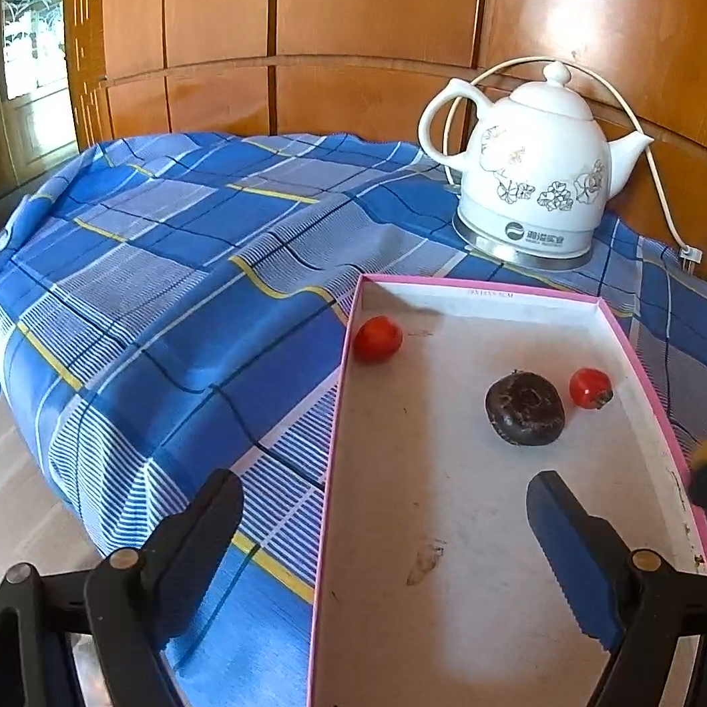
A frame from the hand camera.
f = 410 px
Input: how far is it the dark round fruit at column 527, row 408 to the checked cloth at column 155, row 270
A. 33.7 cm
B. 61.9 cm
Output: A
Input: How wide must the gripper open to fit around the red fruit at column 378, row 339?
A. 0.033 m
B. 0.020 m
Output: A
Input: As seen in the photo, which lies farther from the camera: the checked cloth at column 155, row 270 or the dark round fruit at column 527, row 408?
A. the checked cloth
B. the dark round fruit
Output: A
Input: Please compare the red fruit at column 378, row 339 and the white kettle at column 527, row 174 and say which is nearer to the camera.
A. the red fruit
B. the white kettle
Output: A
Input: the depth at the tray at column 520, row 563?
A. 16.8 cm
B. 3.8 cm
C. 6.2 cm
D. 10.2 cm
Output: A
